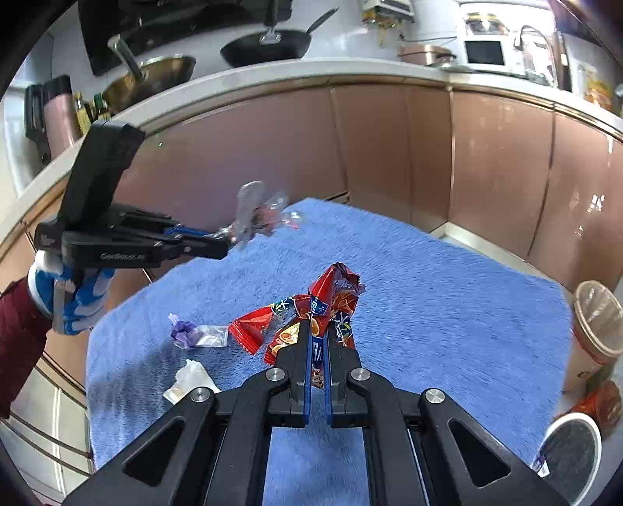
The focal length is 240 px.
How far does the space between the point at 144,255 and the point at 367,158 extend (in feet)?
2.146

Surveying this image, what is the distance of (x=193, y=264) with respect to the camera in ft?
1.384

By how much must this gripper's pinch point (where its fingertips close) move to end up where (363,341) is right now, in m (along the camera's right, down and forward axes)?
(0.048, 0.043, 0.110)

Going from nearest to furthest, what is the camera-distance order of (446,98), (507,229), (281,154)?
(281,154)
(446,98)
(507,229)

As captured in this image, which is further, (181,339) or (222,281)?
(222,281)

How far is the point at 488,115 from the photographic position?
1.960 ft

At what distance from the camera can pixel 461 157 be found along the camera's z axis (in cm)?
80.9

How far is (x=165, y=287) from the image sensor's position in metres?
0.380

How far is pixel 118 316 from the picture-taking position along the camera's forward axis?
0.335 metres

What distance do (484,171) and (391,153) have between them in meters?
0.452

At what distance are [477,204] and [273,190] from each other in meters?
0.861

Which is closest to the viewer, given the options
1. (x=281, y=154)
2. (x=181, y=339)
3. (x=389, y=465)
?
(x=389, y=465)

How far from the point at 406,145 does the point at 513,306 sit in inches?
25.91

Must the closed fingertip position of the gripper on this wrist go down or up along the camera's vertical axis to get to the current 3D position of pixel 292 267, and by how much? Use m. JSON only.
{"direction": "up", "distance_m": 0.034}

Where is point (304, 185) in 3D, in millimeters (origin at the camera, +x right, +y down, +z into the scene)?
(-31, -203, 583)

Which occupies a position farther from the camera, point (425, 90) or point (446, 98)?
point (446, 98)

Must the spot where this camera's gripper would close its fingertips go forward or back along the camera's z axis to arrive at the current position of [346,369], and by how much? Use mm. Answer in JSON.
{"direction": "back", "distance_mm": 48}

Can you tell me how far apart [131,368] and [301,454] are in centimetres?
26.7

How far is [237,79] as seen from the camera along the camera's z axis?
0.362 m

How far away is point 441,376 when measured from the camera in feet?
0.613

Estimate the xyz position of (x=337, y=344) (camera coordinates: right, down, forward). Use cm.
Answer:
(0.8, 3.2, 9.5)

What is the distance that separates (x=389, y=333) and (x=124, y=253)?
9.70 inches

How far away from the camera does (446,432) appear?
47 mm

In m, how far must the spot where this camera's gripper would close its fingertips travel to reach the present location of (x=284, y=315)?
0.021

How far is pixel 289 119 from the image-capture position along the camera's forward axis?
476mm

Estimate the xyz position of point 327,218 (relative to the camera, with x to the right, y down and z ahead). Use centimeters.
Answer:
(2.1, -9.0, 45.7)

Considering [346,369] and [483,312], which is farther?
[483,312]
